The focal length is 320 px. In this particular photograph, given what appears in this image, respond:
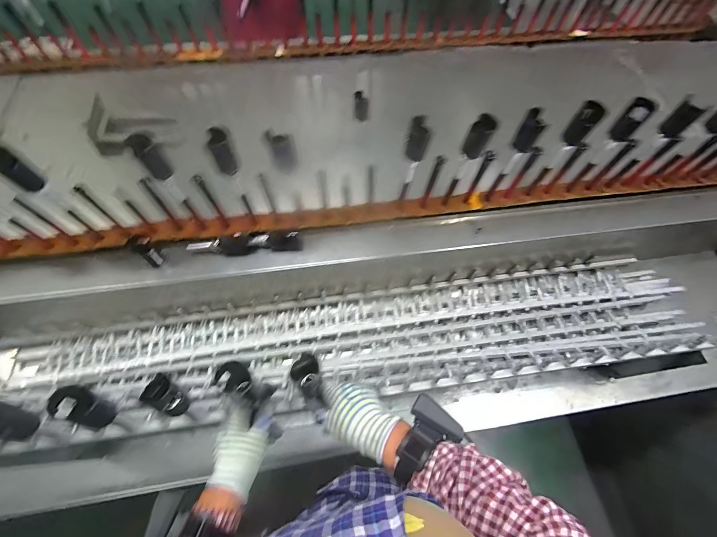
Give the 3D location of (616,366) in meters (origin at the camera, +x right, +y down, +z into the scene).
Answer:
(0.574, 0.220, 0.698)

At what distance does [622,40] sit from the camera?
42.42 inches

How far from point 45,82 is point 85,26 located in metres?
0.193

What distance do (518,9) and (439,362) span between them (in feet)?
3.508

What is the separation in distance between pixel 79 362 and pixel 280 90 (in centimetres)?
92.4

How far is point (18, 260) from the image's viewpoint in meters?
0.652

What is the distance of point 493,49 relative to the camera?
100.3cm

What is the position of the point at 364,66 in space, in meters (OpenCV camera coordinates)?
(0.021, -0.650, 1.040)

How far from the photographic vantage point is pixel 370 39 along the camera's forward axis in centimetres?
99.7

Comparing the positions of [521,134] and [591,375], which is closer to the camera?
[521,134]

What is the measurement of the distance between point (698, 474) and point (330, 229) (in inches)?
48.25

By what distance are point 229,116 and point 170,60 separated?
0.203 metres

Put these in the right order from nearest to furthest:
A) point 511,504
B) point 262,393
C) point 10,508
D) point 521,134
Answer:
point 511,504 < point 262,393 < point 521,134 < point 10,508

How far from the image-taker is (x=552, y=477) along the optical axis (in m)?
1.293

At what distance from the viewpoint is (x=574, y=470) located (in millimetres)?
1239

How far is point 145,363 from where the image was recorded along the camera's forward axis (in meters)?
0.697

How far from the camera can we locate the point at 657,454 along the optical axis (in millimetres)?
993

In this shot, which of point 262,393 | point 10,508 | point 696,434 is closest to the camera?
point 262,393

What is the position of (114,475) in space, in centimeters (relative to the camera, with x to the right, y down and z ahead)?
(-56.0, 47.8, 74.1)

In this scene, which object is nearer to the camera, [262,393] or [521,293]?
[262,393]

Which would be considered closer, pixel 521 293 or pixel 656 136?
pixel 656 136

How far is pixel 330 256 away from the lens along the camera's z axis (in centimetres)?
72.3

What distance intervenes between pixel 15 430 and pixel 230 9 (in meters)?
1.480
